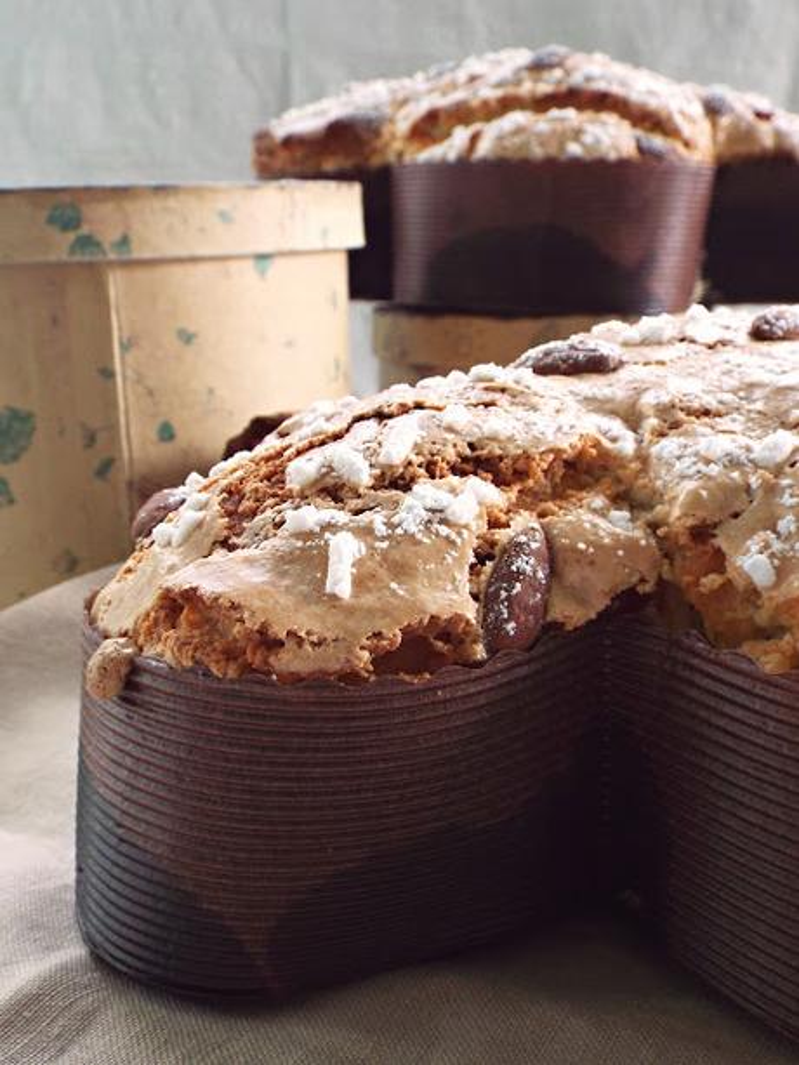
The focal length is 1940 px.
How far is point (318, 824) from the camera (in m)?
0.353
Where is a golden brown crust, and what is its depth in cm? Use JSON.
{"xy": [469, 101], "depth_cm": 60.2}
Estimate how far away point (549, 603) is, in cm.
35.8
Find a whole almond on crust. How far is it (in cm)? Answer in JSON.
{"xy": [516, 593], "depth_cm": 35.2}
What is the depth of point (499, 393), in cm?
39.4
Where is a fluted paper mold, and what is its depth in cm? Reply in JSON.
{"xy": [329, 817], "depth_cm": 35.3}
